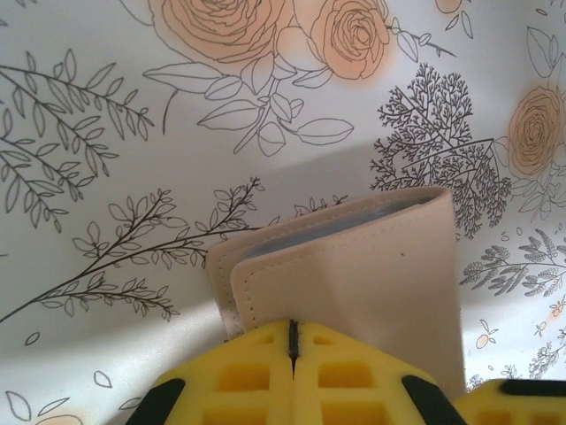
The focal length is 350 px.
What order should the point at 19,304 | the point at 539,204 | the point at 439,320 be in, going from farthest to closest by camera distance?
1. the point at 539,204
2. the point at 439,320
3. the point at 19,304

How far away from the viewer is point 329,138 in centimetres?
11.1

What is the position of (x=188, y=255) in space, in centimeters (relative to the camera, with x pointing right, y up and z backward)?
(-2.8, -1.2, -10.0)

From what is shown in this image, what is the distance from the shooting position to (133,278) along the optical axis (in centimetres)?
9.5

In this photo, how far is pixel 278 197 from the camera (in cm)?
10.8

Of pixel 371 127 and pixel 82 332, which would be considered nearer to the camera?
pixel 82 332

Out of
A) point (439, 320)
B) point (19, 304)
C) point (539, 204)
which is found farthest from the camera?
point (539, 204)

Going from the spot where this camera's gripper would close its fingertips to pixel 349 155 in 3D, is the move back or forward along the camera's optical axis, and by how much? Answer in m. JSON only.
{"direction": "forward", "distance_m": 0.022}

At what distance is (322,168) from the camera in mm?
113

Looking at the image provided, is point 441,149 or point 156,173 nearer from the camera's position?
point 156,173

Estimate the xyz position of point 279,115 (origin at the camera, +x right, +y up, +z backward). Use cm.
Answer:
(-0.2, 2.9, -10.2)

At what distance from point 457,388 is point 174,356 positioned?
10.2 centimetres

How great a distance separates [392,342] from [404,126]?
0.074 metres

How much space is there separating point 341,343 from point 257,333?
2.0cm

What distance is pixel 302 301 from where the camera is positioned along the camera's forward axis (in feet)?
0.300

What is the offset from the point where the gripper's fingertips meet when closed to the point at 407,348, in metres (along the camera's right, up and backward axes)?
(0.037, -0.009, -0.016)

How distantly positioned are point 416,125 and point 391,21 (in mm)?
36

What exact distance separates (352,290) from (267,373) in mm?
37

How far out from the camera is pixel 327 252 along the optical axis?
9.1 cm

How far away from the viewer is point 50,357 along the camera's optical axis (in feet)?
0.297

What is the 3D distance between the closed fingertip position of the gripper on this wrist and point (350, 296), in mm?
20

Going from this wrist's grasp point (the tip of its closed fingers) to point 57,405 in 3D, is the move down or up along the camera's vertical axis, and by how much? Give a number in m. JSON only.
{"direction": "down", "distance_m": 0.019}

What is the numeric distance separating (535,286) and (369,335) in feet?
0.447

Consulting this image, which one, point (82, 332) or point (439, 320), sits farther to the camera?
point (439, 320)

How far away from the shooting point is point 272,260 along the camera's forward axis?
0.287 ft

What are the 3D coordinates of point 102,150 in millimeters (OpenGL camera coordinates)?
(-46, 15, -85)

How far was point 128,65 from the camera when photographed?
84 mm
